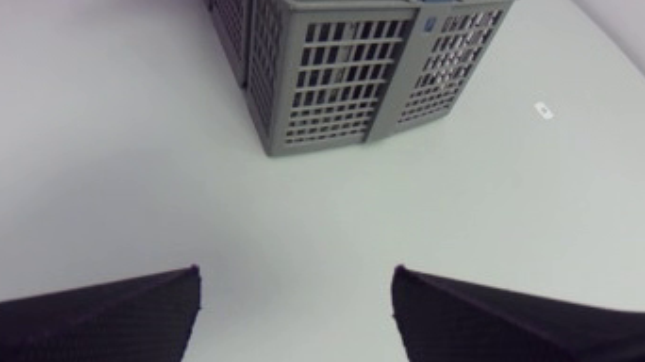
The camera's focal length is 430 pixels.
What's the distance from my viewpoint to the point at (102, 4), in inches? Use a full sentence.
From the lens, the point at (102, 4) is about 12.8 inches away.
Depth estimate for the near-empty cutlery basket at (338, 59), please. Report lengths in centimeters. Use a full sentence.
The near-empty cutlery basket at (338, 59) sits 20.5 centimeters from the camera.
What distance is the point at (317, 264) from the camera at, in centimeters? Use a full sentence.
The distance between the lens and the point at (317, 264) is 23.4 centimeters.
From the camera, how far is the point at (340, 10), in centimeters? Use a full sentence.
The camera sees the point at (340, 10) at a depth of 17.4 centimeters.
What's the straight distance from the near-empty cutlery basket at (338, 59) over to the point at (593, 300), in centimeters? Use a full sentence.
Measured point to point, the near-empty cutlery basket at (338, 59) and the point at (593, 300) are 23.8 centimeters apart.
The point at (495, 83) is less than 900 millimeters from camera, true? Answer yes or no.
yes
